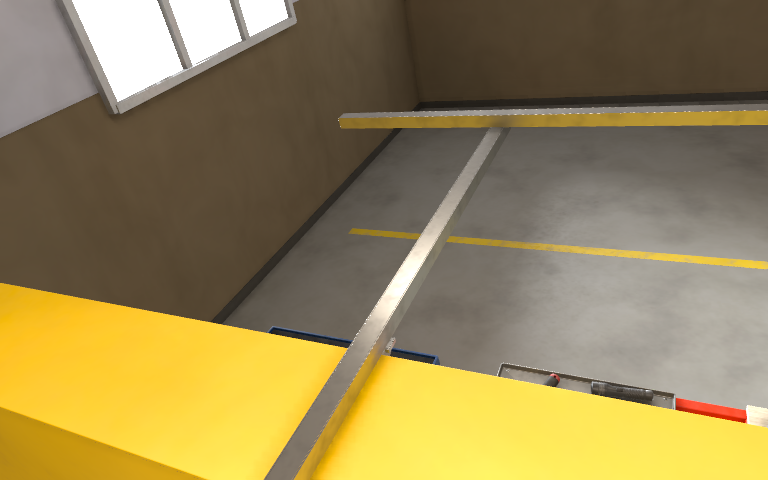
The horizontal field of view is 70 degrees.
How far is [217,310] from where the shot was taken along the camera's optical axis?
377.7cm

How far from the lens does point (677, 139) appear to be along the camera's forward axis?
483.5 centimetres

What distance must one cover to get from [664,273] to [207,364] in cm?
330.0

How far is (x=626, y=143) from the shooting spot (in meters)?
4.946

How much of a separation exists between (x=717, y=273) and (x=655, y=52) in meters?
2.894

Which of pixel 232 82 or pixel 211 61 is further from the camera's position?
pixel 232 82

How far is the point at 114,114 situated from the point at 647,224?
345.2cm

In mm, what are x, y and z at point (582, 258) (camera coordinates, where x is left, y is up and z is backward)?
(-1322, -123, -3689)

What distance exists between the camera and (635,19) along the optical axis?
17.195 ft

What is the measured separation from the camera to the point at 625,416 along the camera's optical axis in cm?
58.7

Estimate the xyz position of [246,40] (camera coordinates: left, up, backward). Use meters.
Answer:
(0.930, 1.349, -3.744)

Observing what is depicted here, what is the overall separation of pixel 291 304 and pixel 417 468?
3347 millimetres

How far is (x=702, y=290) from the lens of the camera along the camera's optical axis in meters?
3.235

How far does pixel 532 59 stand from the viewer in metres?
5.830

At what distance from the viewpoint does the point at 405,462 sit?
58.9cm

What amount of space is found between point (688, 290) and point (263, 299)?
274.8cm

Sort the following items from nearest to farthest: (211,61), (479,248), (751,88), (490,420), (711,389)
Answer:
(490,420), (711,389), (211,61), (479,248), (751,88)

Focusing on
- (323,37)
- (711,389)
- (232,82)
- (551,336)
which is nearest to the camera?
(711,389)

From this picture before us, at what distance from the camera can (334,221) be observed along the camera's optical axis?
15.512ft

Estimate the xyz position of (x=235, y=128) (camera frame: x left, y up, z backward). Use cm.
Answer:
(101.7, 76.4, -379.3)

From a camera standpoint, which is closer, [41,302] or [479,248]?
[41,302]

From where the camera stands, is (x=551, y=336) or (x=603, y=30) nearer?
(x=551, y=336)

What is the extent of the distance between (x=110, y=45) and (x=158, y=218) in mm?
969
